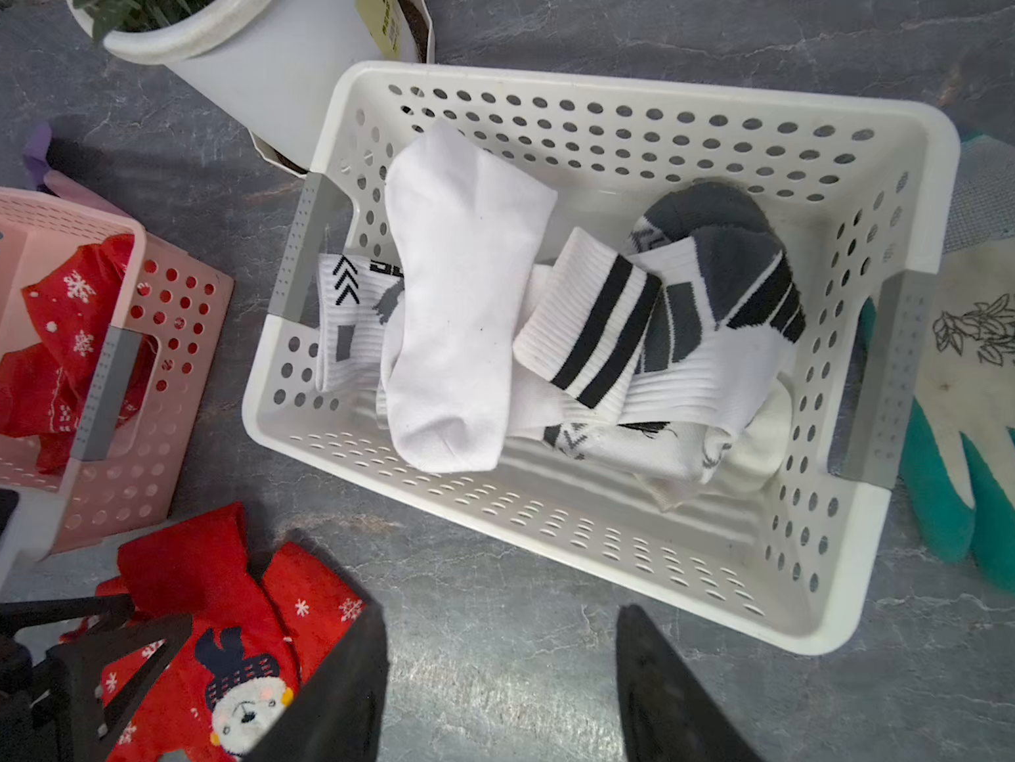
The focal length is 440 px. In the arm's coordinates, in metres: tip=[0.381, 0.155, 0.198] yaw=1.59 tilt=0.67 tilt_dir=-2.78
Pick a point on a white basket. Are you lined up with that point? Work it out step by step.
White basket: pixel (615, 546)
Going straight down, the gripper lands at: (558, 547)
Error right in the picture: about 0.024 m
Error up in the picture: about -0.003 m
Picture right, in the arm's axes = (cos(yaw), sin(yaw)) = (cos(1.59), sin(1.59)) = (-0.019, 1.000)
Picture up, in the arm's axes = (-sin(yaw), cos(yaw)) = (-1.000, -0.019)
Move = error right * picture right + error up * picture up = 0.024 * (-0.019, 1.000) + (-0.003) * (-1.000, -0.019) = (0.003, 0.024) m
Goal = tip + move = (0.381, 0.155) + (0.003, 0.024) = (0.384, 0.179) m
Distance to move = sqrt(0.003^2 + 0.024^2) = 0.024 m
Lined up (within 0.02 m)? 0.024 >= 0.02, so no
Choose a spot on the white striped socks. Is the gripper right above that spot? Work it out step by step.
White striped socks: pixel (591, 322)
Going straight down, the gripper lands at: (558, 547)
Error right in the picture: about 0.016 m
Error up in the picture: about 0.096 m
Picture right, in the arm's axes = (cos(yaw), sin(yaw)) = (cos(1.59), sin(1.59)) = (-0.019, 1.000)
Picture up, in the arm's axes = (-sin(yaw), cos(yaw)) = (-1.000, -0.019)
Move = error right * picture right + error up * picture up = 0.016 * (-0.019, 1.000) + 0.096 * (-1.000, -0.019) = (-0.096, 0.014) m
Goal = tip + move = (0.381, 0.155) + (-0.096, 0.014) = (0.285, 0.169) m
Distance to move = sqrt((-0.096)^2 + 0.014^2) = 0.097 m
Lined up (within 0.02 m)? 0.097 >= 0.02, so no
